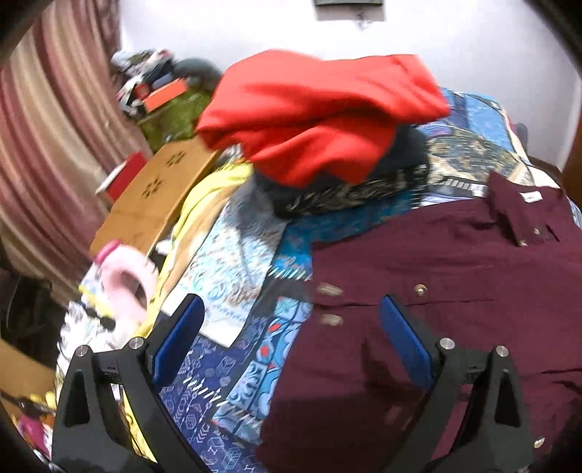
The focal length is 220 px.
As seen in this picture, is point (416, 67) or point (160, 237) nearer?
point (416, 67)

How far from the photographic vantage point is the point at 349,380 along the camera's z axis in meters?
0.150

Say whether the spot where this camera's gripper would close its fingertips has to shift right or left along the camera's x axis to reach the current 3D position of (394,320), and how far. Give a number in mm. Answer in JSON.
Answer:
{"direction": "right", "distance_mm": 48}

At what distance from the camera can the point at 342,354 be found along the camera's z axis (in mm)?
171

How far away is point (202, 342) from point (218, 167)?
0.539 meters

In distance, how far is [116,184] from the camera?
0.697m

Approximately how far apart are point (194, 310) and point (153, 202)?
0.557m

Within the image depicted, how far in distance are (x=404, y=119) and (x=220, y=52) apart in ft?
5.124

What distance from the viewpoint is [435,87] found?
0.547ft

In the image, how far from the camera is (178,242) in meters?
0.332

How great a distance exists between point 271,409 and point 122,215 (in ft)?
2.146

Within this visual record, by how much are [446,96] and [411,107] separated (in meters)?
0.571

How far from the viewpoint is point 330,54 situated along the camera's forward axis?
101.8 centimetres

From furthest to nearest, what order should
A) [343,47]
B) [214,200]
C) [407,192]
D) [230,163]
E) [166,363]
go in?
[343,47], [230,163], [214,200], [407,192], [166,363]

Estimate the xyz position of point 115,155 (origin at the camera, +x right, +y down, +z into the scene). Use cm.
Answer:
(-116.9, -53.6, 106.6)

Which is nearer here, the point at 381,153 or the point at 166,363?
the point at 166,363

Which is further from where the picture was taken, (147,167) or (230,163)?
(147,167)

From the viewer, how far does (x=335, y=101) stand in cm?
16.4

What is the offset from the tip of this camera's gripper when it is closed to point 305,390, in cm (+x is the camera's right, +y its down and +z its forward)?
(1.2, 9.7, 2.7)

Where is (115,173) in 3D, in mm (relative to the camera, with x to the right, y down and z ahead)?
(-759, -271, 712)

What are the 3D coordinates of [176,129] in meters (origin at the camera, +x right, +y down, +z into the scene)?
(-0.724, -0.665, 1.147)

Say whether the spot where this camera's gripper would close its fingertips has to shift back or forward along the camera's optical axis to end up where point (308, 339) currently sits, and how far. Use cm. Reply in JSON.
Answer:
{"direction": "forward", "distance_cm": 7.1}

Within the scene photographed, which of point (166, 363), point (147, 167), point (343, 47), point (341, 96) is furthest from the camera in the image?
point (343, 47)

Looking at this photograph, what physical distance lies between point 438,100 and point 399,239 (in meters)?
0.168

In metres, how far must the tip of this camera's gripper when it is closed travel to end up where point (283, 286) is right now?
0.168

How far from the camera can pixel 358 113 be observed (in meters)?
0.174

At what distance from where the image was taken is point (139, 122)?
107.0 centimetres
